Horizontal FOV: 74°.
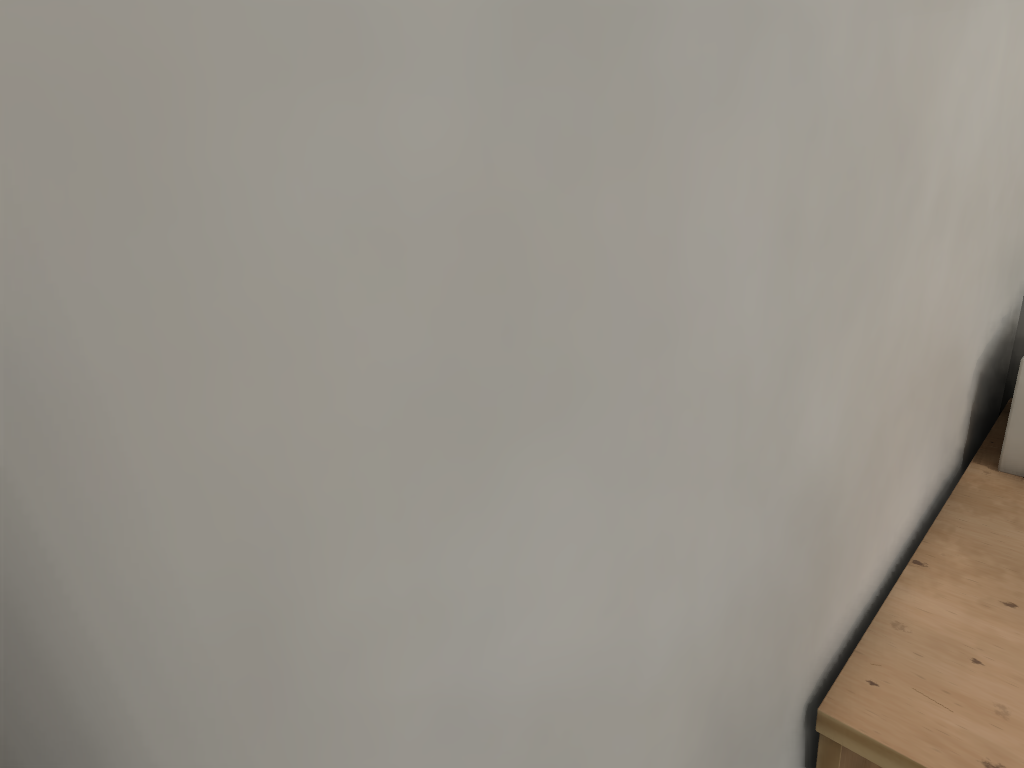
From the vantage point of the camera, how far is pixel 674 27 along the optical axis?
22.5cm

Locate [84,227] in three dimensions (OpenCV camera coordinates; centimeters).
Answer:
(-7.5, -2.7, 11.8)

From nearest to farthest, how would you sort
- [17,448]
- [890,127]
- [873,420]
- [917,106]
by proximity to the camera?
1. [17,448]
2. [890,127]
3. [917,106]
4. [873,420]

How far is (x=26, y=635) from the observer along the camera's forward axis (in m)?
0.126

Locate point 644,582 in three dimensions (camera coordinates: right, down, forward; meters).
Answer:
(0.058, 0.087, 0.296)

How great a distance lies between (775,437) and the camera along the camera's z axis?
36.8 centimetres

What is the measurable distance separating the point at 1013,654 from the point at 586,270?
1.847 ft

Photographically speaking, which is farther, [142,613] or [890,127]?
[890,127]

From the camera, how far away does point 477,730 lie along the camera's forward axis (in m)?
0.232

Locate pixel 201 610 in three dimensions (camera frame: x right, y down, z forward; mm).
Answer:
(-69, 50, 150)

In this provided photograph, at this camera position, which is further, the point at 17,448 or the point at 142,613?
the point at 142,613

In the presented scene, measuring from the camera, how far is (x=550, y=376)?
0.718 ft

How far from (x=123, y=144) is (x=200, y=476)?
6.6 cm

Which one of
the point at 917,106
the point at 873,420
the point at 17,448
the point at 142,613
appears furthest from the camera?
the point at 873,420

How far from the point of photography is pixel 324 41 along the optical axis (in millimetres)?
141

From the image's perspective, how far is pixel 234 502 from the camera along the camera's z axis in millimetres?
150

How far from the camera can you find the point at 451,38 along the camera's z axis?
164 mm

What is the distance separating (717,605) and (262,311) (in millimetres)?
302

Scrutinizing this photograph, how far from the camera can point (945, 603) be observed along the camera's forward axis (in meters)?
0.602

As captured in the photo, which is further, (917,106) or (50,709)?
(917,106)

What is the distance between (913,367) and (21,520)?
59.2 cm

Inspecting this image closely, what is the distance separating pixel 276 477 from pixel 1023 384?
81.3 centimetres

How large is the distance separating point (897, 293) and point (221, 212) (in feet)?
1.537
